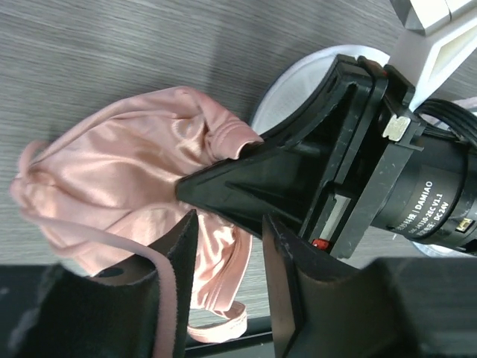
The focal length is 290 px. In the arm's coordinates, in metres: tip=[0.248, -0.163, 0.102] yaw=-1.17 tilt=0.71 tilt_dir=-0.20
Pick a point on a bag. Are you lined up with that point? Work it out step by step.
Bag: at (106, 178)
Going straight down, the gripper lands at: (182, 172)
Error right in the image ≈ -0.055 m
Error up in the image ≈ 0.014 m (measured in the arm's xy plane; from this camera angle, the point appears below the landing spot)
Image right, in the arm's axes = (cos(yaw), sin(yaw)) = (cos(-1.17), sin(-1.17)) = (0.390, -0.921)
Image up, in the arm's axes = (-sin(yaw), cos(yaw)) = (0.921, 0.390)
Move = error right * image right + error up * image up = -0.055 * (0.390, -0.921) + 0.014 * (0.921, 0.390) = (-0.009, 0.056) m
Goal = tip + move = (0.248, -0.163) + (-0.009, 0.056) = (0.239, -0.107) m
Length of the move = sqrt((-0.009)^2 + 0.056^2) = 0.057 m
Lined up (within 0.02 m)? 0.057 >= 0.02, so no
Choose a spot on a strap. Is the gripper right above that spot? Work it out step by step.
Strap: at (220, 332)
Going straight down, the gripper lands at: (182, 172)
Error right in the image ≈ 0.004 m
Error up in the image ≈ -0.105 m
Image right, in the arm's axes = (cos(yaw), sin(yaw)) = (cos(-1.17), sin(-1.17)) = (0.390, -0.921)
Image up, in the arm's axes = (-sin(yaw), cos(yaw)) = (0.921, 0.390)
Move = error right * image right + error up * image up = 0.004 * (0.390, -0.921) + (-0.105) * (0.921, 0.390) = (-0.095, -0.045) m
Goal = tip + move = (0.248, -0.163) + (-0.095, -0.045) = (0.153, -0.208) m
Length of the move = sqrt((-0.095)^2 + (-0.045)^2) = 0.105 m
Lined up (within 0.02 m)? 0.105 >= 0.02, so no
